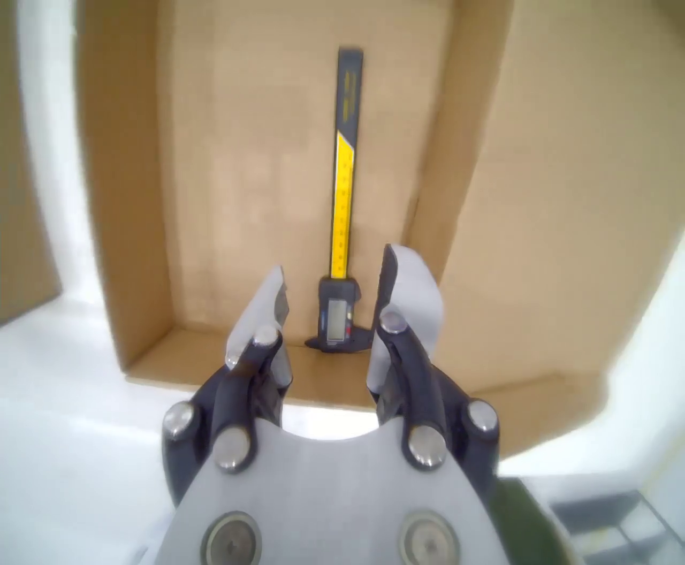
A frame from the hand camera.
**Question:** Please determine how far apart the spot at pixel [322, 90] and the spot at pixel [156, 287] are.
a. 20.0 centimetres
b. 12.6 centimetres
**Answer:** a

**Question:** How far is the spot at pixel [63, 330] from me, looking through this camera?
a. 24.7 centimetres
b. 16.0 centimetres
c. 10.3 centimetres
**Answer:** a

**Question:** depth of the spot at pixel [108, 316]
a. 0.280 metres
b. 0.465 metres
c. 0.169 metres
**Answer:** c

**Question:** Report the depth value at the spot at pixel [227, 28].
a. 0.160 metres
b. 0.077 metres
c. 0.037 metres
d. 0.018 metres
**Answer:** a

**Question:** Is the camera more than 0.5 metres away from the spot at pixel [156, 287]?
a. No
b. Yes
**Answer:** a

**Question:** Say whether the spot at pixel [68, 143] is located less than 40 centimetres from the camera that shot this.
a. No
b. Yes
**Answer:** b

